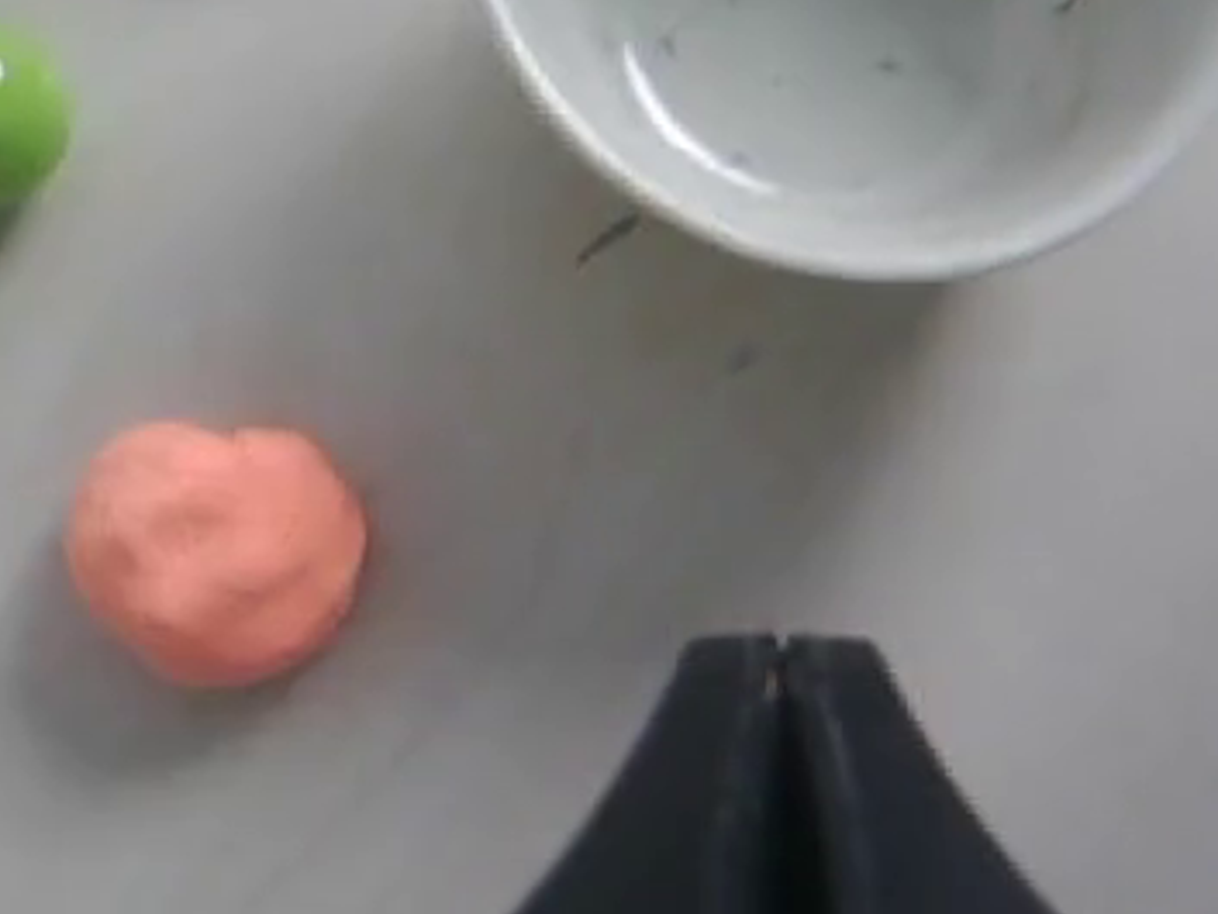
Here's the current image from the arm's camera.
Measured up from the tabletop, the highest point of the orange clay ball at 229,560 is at 2.1 cm.
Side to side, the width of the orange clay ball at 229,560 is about 4.3 cm.
